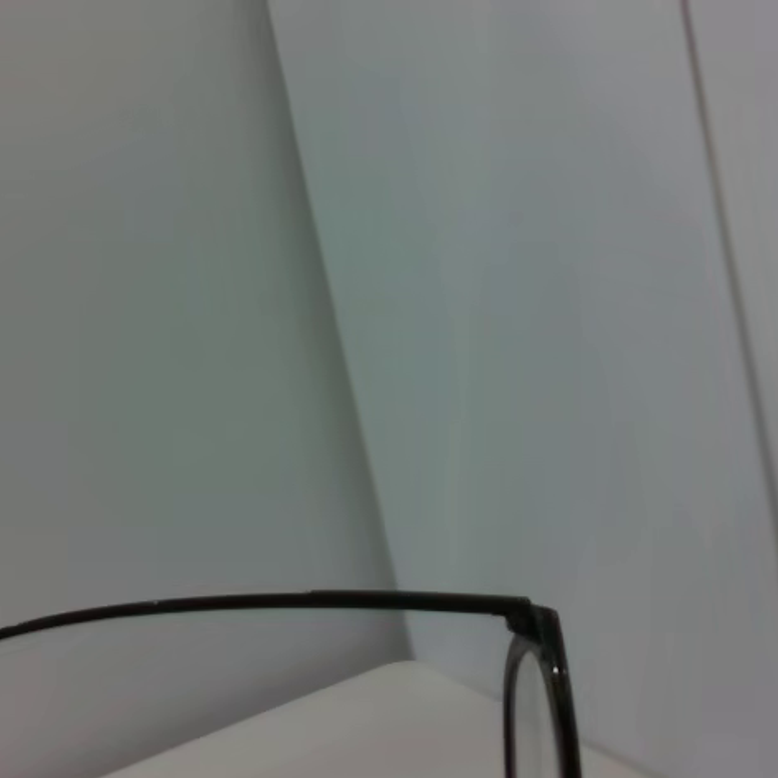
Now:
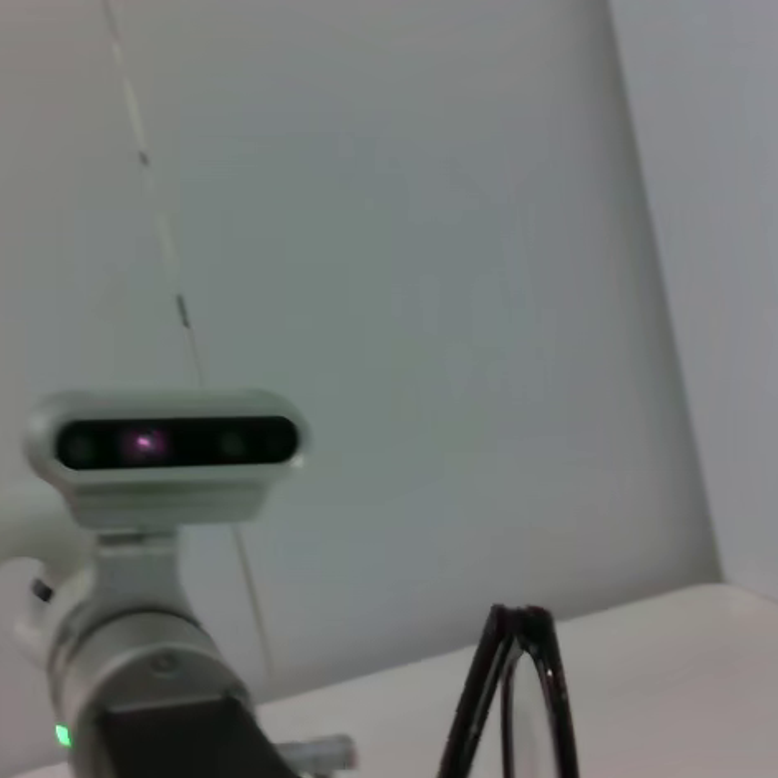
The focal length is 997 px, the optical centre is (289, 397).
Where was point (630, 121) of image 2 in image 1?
[312, 223]
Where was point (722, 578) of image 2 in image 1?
[411, 655]
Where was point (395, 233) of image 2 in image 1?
[83, 331]
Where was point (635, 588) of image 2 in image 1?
[334, 674]
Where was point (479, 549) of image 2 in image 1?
[180, 649]
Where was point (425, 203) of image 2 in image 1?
[113, 301]
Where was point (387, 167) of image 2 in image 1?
[72, 264]
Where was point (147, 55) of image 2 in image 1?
out of view
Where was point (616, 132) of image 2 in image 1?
[300, 234]
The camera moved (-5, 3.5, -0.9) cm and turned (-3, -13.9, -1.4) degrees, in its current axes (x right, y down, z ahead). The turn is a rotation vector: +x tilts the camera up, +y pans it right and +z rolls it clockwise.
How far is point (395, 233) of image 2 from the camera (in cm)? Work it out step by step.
Match in image 1: (83, 331)
Lens distortion: small
Without the rotation = (83, 331) rotated by (3, 13.9, 1.4) degrees = (330, 278)
Disparity in x = 330 - 395 = -65 px
Pixels from centre = 330 - 289 = 41 px
Depth = (focal length · move right - pixels from centre · move ahead) / disparity = (997 · (-5) - 41 · (-0.9)) / (-65) = (-4985 - (-36.9)) / (-65) = -4948.1 / (-65) = 76.1 cm
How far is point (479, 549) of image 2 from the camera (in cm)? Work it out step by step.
Match in image 1: (180, 649)
Lens distortion: small
Without the rotation = (180, 649) rotated by (3, 13.9, 1.4) degrees = (418, 595)
Disparity in x = 418 - 479 = -61 px
Pixels from centre = 418 - 289 = 129 px
Depth = (focal length · move right - pixels from centre · move ahead) / disparity = (997 · (-5) - 129 · (-0.9)) / (-61) = (-4985 - (-116.1)) / (-61) = -4868.9 / (-61) = 79.8 cm
